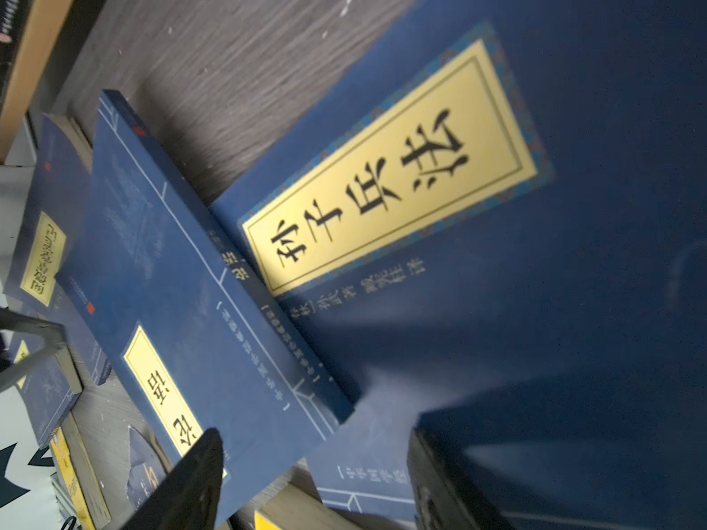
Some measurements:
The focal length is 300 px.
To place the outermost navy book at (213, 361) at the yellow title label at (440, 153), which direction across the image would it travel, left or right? Right
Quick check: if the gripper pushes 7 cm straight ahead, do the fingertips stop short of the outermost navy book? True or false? False
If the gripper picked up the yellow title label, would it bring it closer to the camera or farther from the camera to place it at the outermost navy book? Farther
